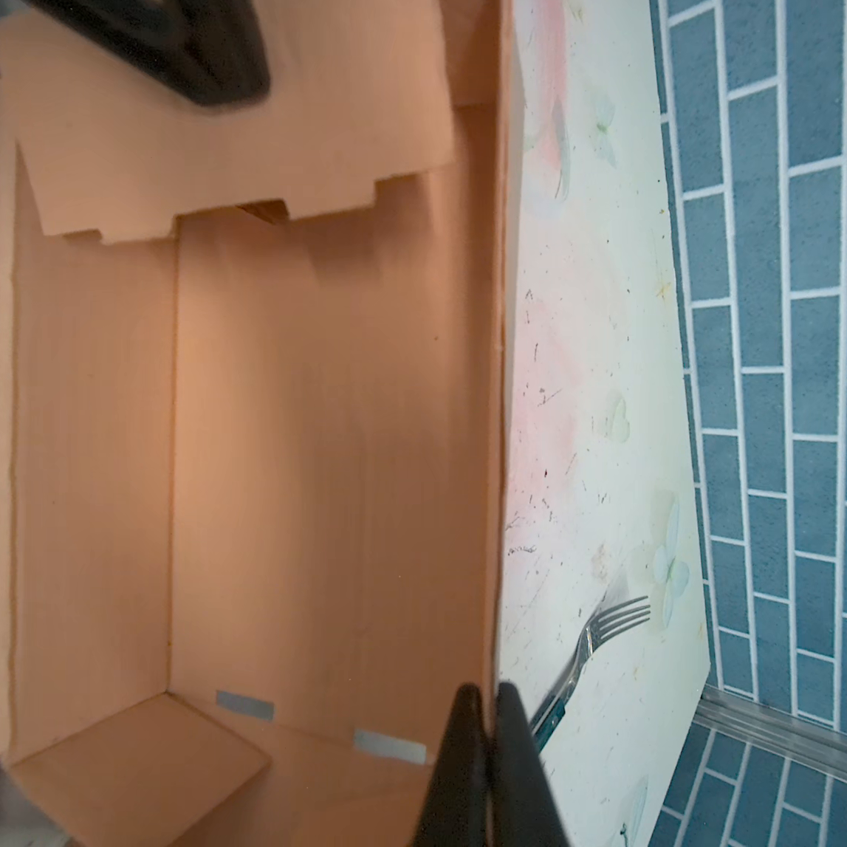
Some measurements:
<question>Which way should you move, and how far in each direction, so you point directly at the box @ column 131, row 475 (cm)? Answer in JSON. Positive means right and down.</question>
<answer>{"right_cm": -9.4, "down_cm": -1.4}</answer>
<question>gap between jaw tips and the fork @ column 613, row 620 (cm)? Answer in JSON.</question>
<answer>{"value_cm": 31.5}</answer>
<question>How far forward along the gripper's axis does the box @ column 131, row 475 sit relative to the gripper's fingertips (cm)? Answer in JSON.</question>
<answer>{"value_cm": 5.6}</answer>
